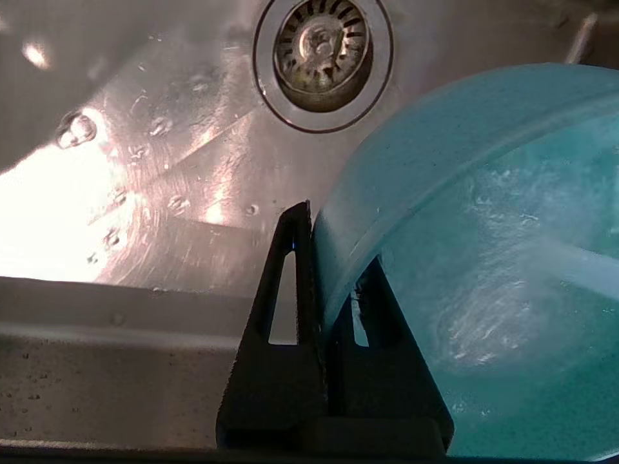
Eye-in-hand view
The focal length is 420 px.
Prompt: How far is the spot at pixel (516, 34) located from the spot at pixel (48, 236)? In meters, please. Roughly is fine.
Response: ~0.41 m

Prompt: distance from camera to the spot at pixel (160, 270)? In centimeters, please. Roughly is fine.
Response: ~33 cm

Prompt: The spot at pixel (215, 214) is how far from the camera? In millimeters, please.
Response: ~333 mm

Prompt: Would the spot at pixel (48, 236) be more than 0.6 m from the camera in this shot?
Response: no

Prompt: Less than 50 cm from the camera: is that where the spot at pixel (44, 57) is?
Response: yes

